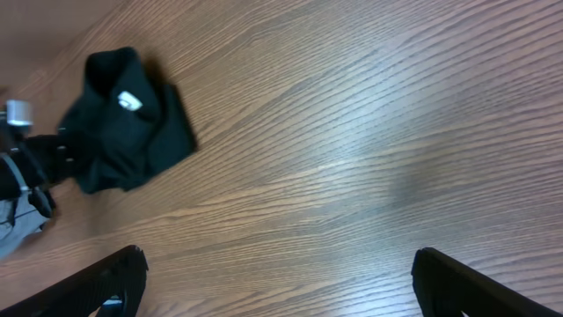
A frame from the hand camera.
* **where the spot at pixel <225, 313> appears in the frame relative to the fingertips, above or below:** below
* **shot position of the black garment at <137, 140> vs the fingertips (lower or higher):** higher
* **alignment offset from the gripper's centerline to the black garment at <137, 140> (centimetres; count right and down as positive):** -23.2, 9.5
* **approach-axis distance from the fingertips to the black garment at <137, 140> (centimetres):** 35.7
